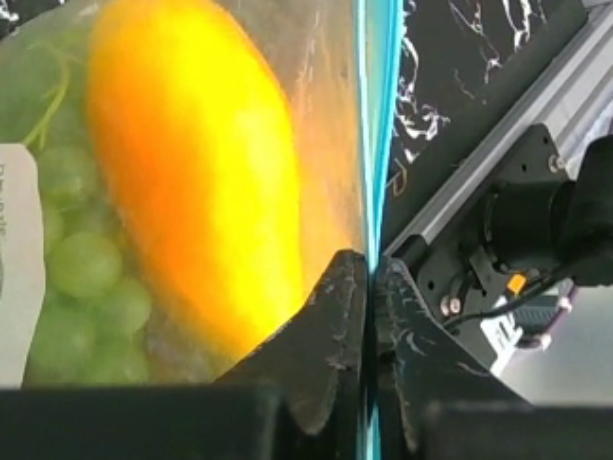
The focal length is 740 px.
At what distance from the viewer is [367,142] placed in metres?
0.134

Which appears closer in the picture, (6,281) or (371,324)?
(371,324)

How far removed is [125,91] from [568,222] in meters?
0.320

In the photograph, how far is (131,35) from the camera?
20.0cm

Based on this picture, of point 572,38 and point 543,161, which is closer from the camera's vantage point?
point 543,161

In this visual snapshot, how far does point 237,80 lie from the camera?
0.194 meters

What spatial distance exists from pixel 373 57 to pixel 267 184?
0.065 meters

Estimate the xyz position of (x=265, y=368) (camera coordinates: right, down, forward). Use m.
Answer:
(-0.005, 0.016, 0.089)

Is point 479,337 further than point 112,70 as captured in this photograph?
Yes

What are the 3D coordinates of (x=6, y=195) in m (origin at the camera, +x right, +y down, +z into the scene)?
(-0.085, -0.010, 0.219)

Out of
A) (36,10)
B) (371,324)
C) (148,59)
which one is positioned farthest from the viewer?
(36,10)

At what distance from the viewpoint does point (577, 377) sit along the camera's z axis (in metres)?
0.609

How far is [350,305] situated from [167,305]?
9.9cm

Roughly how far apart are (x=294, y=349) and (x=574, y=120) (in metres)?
0.591

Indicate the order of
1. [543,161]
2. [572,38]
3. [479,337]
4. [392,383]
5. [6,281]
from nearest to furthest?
1. [392,383]
2. [6,281]
3. [479,337]
4. [543,161]
5. [572,38]

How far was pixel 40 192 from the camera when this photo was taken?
214 millimetres

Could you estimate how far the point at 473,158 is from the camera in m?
0.536

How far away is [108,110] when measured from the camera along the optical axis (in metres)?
0.203

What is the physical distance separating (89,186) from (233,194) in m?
0.044

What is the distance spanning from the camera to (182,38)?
7.76 inches

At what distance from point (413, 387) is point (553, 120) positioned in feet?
1.859

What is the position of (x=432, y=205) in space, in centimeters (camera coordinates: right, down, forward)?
(8.8, -1.7, 50.8)

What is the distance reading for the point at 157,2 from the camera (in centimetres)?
20.2
